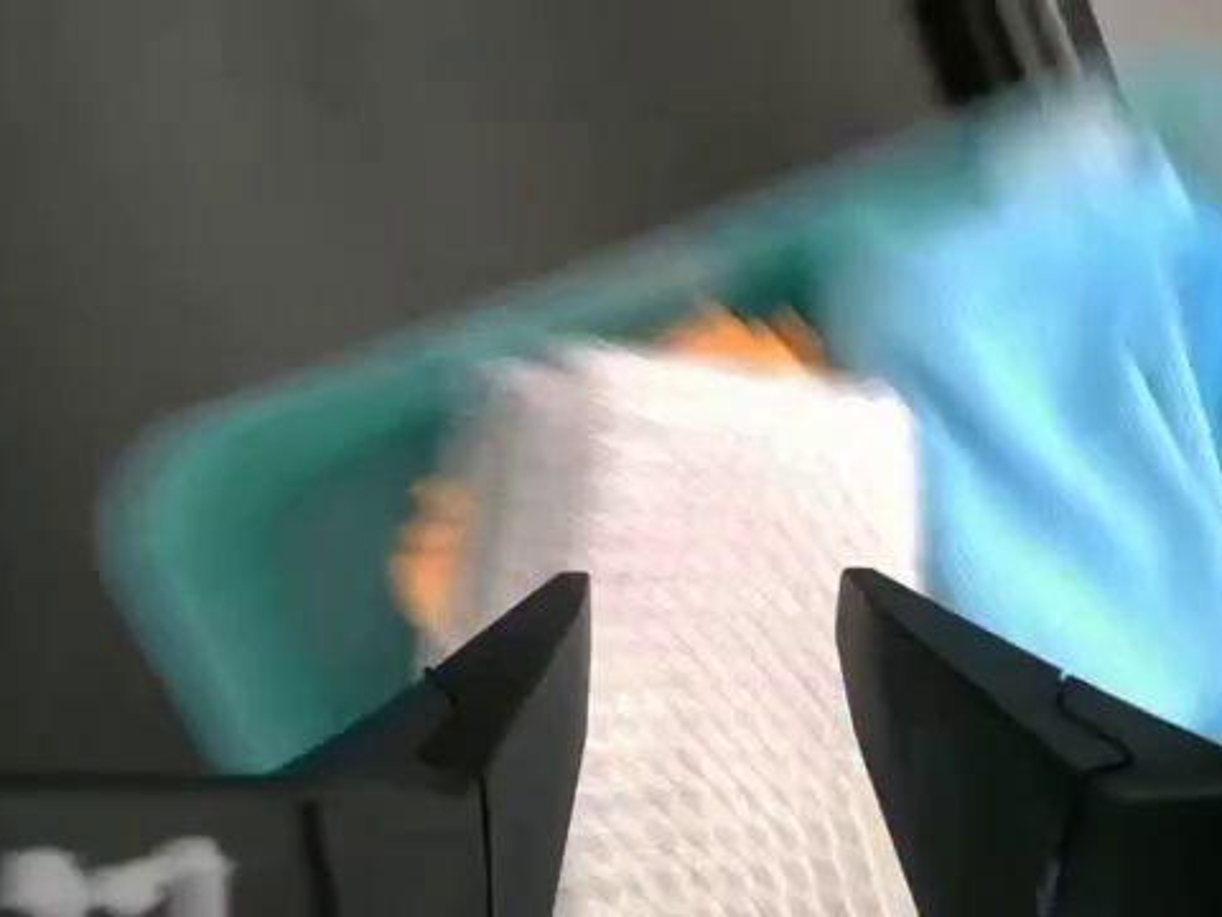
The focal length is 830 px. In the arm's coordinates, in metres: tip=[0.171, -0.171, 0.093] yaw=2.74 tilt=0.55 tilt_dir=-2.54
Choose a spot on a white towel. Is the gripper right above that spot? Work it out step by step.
White towel: pixel (691, 587)
Going straight down, the gripper lands at: (544, 574)
Offset right in the image ≈ 0.021 m
Offset up in the image ≈ -0.001 m
Image right, in the arm's axes = (cos(yaw), sin(yaw)) = (cos(2.74), sin(2.74)) = (-0.920, 0.391)
Image up, in the arm's axes = (-sin(yaw), cos(yaw)) = (-0.391, -0.920)
Move = offset right · image right + offset up · image up = 0.021 · (-0.920, 0.391) + (-0.001) · (-0.391, -0.920) = (-0.019, 0.009) m
Goal = tip + move = (0.171, -0.171) + (-0.019, 0.009) = (0.152, -0.162) m
Length of the move = √((-0.019)² + 0.009²) = 0.021 m
Lined up (within 0.02 m)? 0.021 ≥ 0.02, so no
